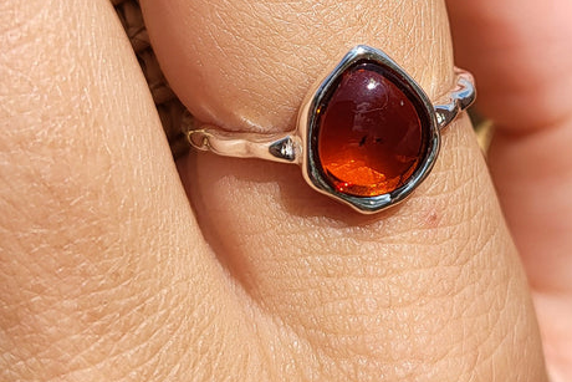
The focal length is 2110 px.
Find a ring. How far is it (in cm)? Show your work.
Pixel: (355, 130)
Edges: (197, 148), (473, 101)
Size in pixels = √((473 − 197)² + (148 − 101)²) = 280 px
Real size ≈ 1.9 cm
Depth = focal length × real size ÷ size in pixels = 2110 × 1.9 ÷ 280 = 14.3 cm
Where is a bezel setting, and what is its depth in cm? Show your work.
Pixel: (316, 120)
Edges: (352, 209), (381, 51)
Size in pixels = √((381 − 352)² + (209 − 51)²) = 161 px
Real size ≈ 1.1 cm
Depth = focal length × real size ÷ size in pixels = 2110 × 1.1 ÷ 161 = 14.4 cm
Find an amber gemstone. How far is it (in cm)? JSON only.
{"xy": [371, 133], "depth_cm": 14.5}
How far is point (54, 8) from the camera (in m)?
0.137
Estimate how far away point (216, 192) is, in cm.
15.0
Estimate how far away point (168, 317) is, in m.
0.141
